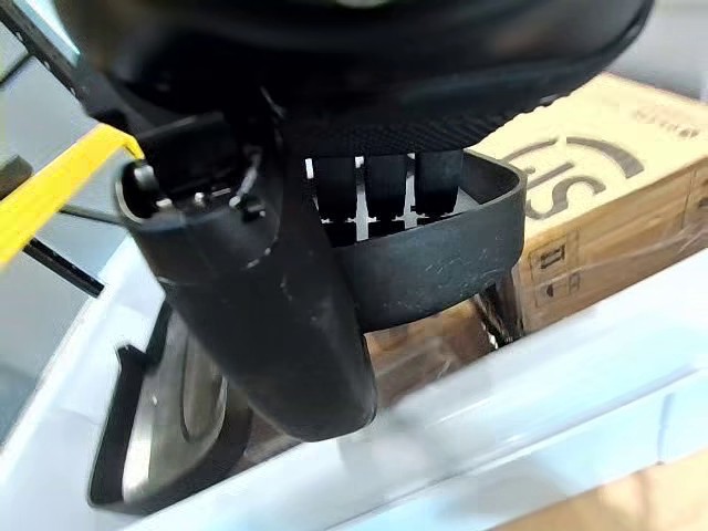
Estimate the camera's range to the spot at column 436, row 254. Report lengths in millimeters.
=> ~81 mm
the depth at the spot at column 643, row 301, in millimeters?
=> ~110 mm
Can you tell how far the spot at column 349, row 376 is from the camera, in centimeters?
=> ~8.1 cm
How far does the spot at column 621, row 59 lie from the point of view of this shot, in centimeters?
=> ~22.9 cm
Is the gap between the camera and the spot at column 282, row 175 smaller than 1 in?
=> no
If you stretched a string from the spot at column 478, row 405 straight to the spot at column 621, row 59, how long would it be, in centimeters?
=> ~26.4 cm
